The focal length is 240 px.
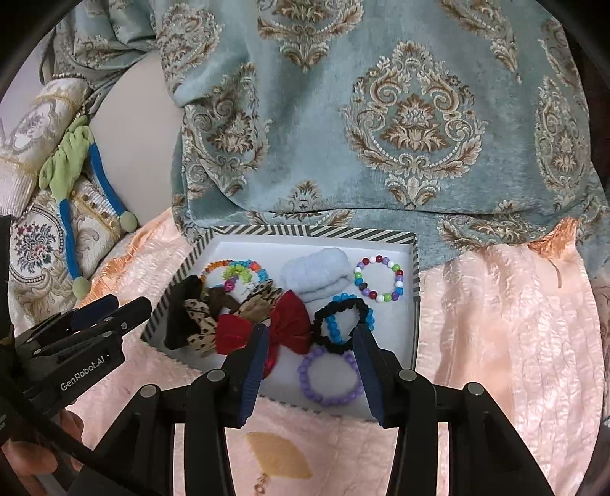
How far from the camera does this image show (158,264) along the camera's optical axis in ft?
1.332

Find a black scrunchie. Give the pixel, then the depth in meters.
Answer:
(318, 328), 0.249 meters

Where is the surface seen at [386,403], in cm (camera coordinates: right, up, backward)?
(2.5, -4.1, -6.2)

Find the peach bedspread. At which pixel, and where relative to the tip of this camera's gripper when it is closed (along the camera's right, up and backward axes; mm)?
[496,324], offset (222, -27, -77)

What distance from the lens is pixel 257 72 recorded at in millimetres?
274

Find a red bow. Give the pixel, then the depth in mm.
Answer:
(294, 321), 250 mm

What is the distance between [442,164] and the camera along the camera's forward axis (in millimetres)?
275

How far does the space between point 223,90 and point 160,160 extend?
292 millimetres

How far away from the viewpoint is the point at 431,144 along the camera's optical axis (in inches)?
10.46

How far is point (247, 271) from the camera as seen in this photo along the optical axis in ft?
1.107

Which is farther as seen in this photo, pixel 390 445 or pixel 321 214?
pixel 321 214

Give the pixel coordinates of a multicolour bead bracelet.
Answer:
[358,281]

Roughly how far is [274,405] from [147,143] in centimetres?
63.6

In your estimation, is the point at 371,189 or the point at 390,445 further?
the point at 371,189

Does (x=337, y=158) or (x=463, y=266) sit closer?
(x=463, y=266)

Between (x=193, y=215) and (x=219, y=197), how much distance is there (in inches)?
2.48

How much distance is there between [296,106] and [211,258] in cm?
28.6

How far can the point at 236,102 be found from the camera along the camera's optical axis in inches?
12.91

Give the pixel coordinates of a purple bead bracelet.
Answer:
(332, 401)

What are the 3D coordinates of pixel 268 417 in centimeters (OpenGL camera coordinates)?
(-3.8, -14.7, -20.2)

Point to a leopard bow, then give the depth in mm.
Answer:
(202, 324), 248 mm

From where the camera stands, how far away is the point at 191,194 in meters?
0.398

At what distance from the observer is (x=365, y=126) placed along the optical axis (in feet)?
0.934
